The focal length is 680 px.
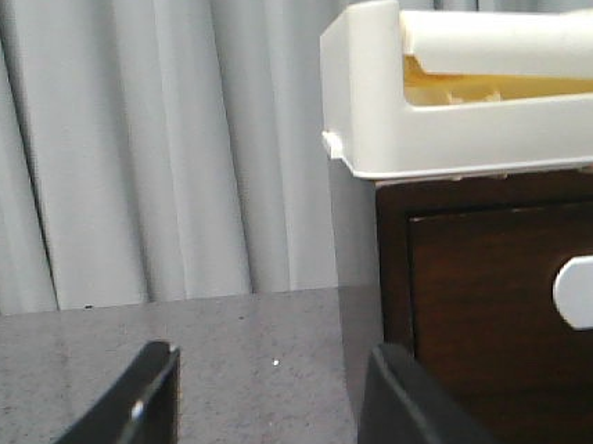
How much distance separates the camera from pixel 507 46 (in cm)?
27.4

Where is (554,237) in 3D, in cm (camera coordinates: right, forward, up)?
(10.3, 28.0, -0.6)

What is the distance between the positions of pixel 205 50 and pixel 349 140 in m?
0.51

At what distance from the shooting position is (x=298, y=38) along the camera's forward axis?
2.520 ft

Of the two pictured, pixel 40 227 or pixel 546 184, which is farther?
pixel 40 227

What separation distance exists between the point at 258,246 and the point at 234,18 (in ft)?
0.91

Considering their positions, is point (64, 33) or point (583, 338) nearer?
point (583, 338)

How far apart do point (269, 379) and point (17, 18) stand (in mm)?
494

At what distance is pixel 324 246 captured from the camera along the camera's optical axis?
0.82m

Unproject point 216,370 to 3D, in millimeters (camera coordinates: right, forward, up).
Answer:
(-74, 633, -136)

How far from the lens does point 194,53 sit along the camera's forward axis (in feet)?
2.51

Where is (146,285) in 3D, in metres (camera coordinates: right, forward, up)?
(-0.186, 0.844, -0.079)

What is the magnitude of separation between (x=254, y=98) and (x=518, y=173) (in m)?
0.56

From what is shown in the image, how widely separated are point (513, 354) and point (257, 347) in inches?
16.17

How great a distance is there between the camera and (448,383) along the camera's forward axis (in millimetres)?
292

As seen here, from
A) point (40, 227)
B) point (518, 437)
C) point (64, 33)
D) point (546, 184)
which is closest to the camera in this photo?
point (546, 184)

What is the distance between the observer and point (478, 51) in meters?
0.27

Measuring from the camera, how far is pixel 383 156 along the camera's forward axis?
28.4 centimetres

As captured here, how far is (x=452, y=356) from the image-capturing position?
0.29 m

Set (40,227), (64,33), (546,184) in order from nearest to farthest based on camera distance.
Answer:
(546,184) < (64,33) < (40,227)

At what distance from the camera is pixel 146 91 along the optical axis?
0.79 meters

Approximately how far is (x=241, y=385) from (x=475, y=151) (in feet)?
1.24

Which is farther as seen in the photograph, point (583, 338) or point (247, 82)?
point (247, 82)
